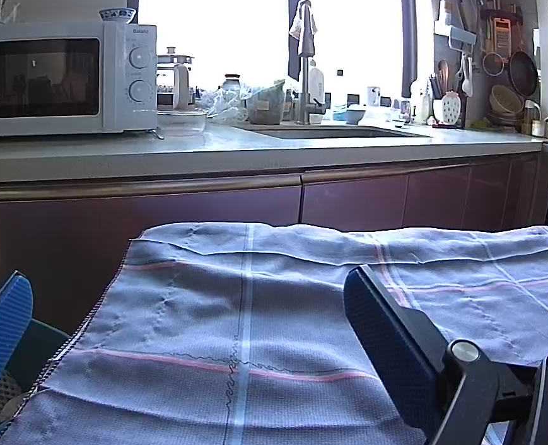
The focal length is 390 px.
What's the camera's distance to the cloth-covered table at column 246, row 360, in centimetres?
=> Maybe 27.0 centimetres.
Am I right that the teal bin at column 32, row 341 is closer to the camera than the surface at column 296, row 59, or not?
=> yes
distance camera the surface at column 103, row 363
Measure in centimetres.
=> Depth: 24.4 centimetres.
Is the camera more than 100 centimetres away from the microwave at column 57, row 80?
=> no
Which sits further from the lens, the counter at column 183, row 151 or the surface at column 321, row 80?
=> My answer is the surface at column 321, row 80.
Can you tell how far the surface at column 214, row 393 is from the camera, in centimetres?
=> It's roughly 24.1 centimetres from the lens.
